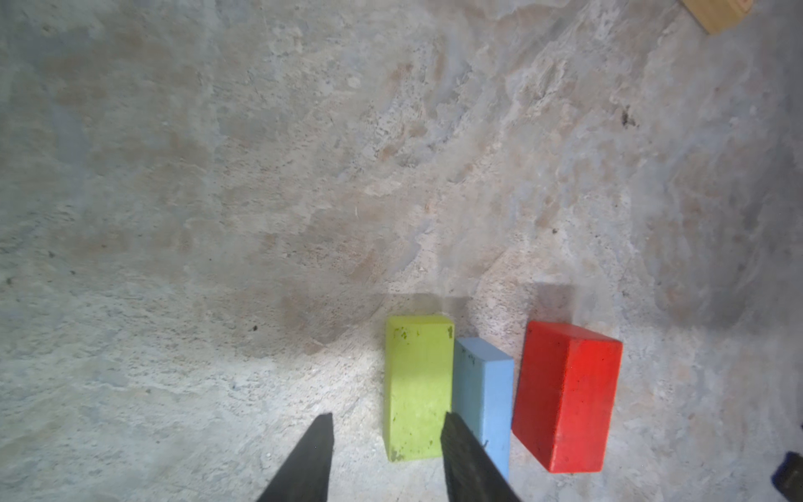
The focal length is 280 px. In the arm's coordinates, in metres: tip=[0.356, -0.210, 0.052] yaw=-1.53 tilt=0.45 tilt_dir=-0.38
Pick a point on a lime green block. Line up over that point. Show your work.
Lime green block: at (417, 387)
Spot straight below the gripper: (367, 373)
Offset right in the picture: about 0.020 m
Offset up in the picture: about -0.001 m
Picture right, in the arm's axes = (cos(yaw), sin(yaw)) = (cos(-1.53), sin(-1.53)) = (0.041, -0.999)
Picture up, in the arm's axes = (-sin(yaw), cos(yaw)) = (0.999, 0.041)
Move = offset right * picture right + offset up * picture up = 0.020 * (0.041, -0.999) + (-0.001) * (0.999, 0.041) = (0.000, -0.020) m
Goal = tip + move = (0.356, -0.210) + (0.000, -0.020) = (0.356, -0.230) m
Length of the move = sqrt(0.000^2 + (-0.020)^2) = 0.02000 m
Lined up before the move (within 0.02 m)? 0.02000 >= 0.02, so no
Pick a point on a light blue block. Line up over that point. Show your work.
Light blue block: at (482, 391)
Spot straight below the gripper: (367, 373)
Offset right in the picture: about 0.046 m
Offset up in the picture: about -0.001 m
Picture right, in the arm's axes = (cos(yaw), sin(yaw)) = (cos(-1.53), sin(-1.53)) = (0.041, -0.999)
Picture up, in the arm's axes = (-sin(yaw), cos(yaw)) = (0.999, 0.041)
Move = offset right * picture right + offset up * picture up = 0.046 * (0.041, -0.999) + (-0.001) * (0.999, 0.041) = (0.001, -0.046) m
Goal = tip + move = (0.356, -0.210) + (0.001, -0.046) = (0.357, -0.256) m
Length of the move = sqrt(0.001^2 + (-0.046)^2) = 0.046 m
Lined up before the move (within 0.02 m)? 0.046 >= 0.02, so no
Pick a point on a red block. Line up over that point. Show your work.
Red block: at (565, 395)
Spot straight below the gripper: (367, 373)
Offset right in the picture: about 0.086 m
Offset up in the picture: about -0.006 m
Picture right, in the arm's axes = (cos(yaw), sin(yaw)) = (cos(-1.53), sin(-1.53)) = (0.041, -0.999)
Picture up, in the arm's axes = (-sin(yaw), cos(yaw)) = (0.999, 0.041)
Move = offset right * picture right + offset up * picture up = 0.086 * (0.041, -0.999) + (-0.006) * (0.999, 0.041) = (-0.002, -0.086) m
Goal = tip + move = (0.356, -0.210) + (-0.002, -0.086) = (0.354, -0.296) m
Length of the move = sqrt((-0.002)^2 + (-0.086)^2) = 0.086 m
Lined up before the move (within 0.02 m)? 0.086 >= 0.02, so no
